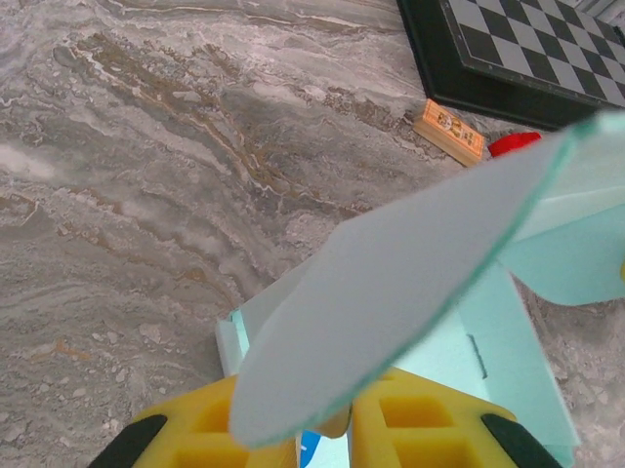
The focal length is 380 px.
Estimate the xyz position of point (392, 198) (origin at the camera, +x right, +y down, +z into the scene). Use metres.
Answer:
(0.053, -0.026, 0.271)

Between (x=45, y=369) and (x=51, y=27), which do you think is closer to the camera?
(x=45, y=369)

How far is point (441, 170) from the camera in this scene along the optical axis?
1.005 ft

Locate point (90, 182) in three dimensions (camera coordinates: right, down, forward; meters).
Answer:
(-0.113, -0.026, 0.190)

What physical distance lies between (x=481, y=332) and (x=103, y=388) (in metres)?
0.201

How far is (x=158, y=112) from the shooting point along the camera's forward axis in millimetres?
221

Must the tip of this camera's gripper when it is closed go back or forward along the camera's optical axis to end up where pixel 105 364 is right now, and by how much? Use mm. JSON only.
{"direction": "forward", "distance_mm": 69}

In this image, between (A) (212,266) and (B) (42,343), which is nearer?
(B) (42,343)

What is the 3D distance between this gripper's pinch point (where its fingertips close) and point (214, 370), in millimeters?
103

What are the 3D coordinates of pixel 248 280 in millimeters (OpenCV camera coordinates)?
(-36, 24, 204)

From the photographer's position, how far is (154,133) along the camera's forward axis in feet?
0.706

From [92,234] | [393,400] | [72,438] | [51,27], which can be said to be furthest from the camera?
[51,27]

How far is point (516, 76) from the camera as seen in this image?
1.103 feet

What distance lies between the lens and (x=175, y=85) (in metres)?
0.234

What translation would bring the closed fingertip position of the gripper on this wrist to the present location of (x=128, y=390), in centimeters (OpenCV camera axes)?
(-8.2, 3.1, 6.9)

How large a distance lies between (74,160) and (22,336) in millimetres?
87

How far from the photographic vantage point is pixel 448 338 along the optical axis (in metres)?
0.227

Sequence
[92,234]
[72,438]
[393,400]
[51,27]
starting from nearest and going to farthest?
[393,400]
[72,438]
[92,234]
[51,27]

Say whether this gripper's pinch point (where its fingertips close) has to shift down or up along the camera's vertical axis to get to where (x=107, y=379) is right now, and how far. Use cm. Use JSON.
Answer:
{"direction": "down", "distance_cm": 2.6}

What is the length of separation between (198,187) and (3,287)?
0.321ft

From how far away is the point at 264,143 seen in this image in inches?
9.60

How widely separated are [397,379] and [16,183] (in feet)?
0.629

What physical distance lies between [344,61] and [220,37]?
10.0 cm

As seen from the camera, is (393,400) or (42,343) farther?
(42,343)

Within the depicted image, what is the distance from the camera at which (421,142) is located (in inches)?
12.20

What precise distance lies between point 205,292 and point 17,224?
0.088m

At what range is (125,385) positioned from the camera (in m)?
0.162
